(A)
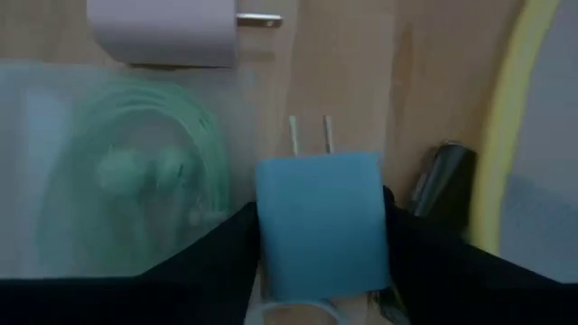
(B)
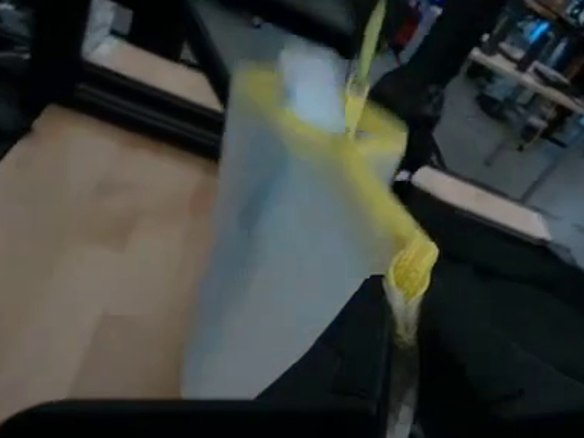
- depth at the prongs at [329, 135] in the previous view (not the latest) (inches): 4.7
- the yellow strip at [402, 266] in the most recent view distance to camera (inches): 3.9
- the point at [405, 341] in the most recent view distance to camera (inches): 3.6
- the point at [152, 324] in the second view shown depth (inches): 15.6
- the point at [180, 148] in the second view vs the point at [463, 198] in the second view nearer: point at [180, 148] in the second view
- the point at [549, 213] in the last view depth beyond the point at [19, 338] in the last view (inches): 118.4
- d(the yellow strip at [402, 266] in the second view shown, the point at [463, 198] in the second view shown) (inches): 28.4
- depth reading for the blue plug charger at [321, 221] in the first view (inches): 3.5
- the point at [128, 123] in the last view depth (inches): 21.5
